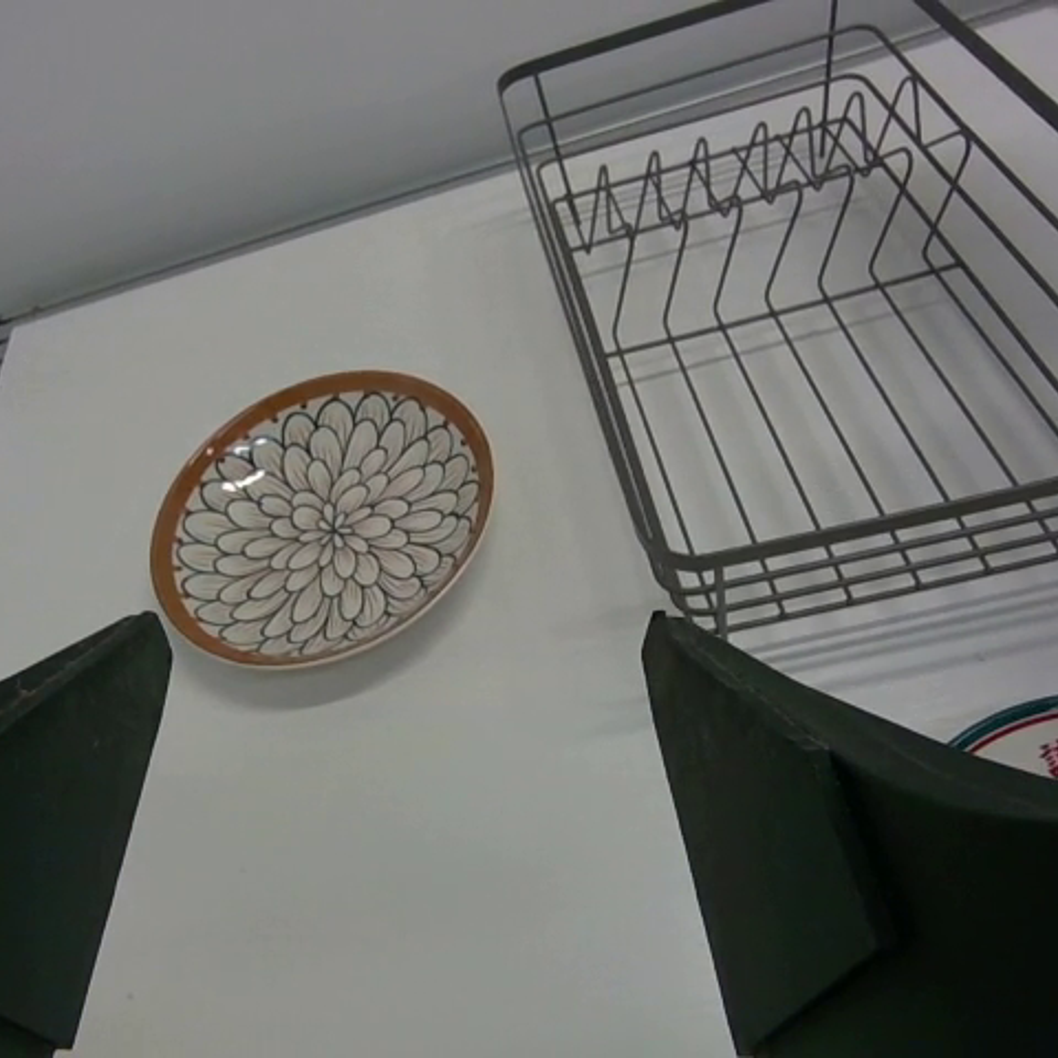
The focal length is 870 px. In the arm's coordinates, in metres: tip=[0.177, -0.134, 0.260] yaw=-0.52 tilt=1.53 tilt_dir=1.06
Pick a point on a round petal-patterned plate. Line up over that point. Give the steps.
Round petal-patterned plate: at (322, 519)
Where the gripper would land: (559, 960)
Error right in the picture ≈ -0.118 m
Error up in the picture ≈ 0.247 m
Picture right, in the arm's axes = (cos(yaw), sin(yaw)) = (cos(-0.52), sin(-0.52)) = (0.868, -0.497)
Picture up, in the arm's axes = (-sin(yaw), cos(yaw)) = (0.497, 0.868)
Move = error right × picture right + error up × picture up = -0.118 × (0.868, -0.497) + 0.247 × (0.497, 0.868) = (0.020, 0.273) m
Target = tip + move = (0.177, -0.134) + (0.020, 0.273) = (0.197, 0.139) m
Length of the move = √(0.020² + 0.273²) = 0.274 m
Lined up before moving (within 0.02 m)? 0.274 ≥ 0.02, so no
